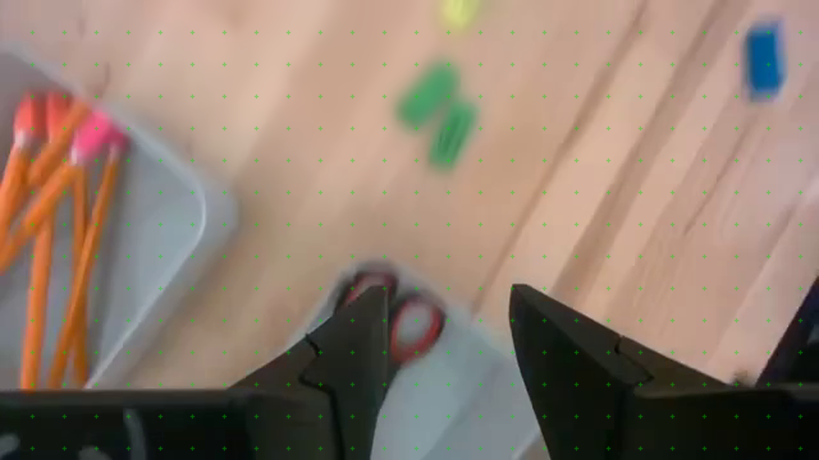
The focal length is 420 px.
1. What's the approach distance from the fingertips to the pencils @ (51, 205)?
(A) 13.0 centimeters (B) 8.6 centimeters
A
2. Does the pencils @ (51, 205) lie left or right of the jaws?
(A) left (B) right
A
